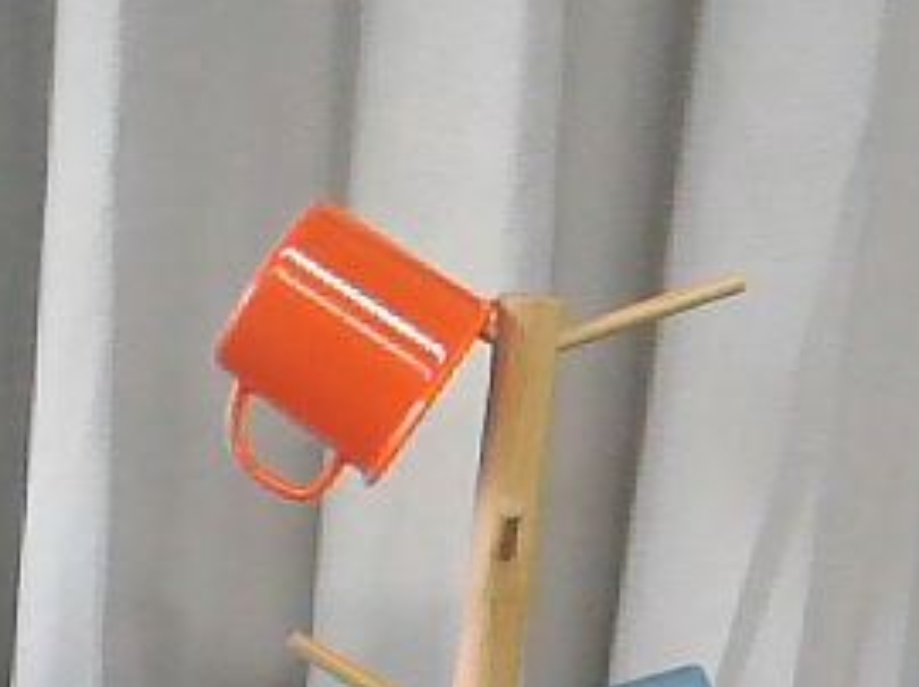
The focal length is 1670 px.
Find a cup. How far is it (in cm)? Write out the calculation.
Position in the image: (348, 334)
Edges: (243, 304), (416, 419)
Apparent size = √((416 - 243)² + (419 - 304)²) = 208 px
Real size ≈ 6.6 cm
Distance = focal length × real size / apparent size = 1670 × 6.6 / 208 = 53.0 cm
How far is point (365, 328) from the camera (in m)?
0.527
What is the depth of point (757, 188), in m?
0.661
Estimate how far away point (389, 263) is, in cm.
53.9
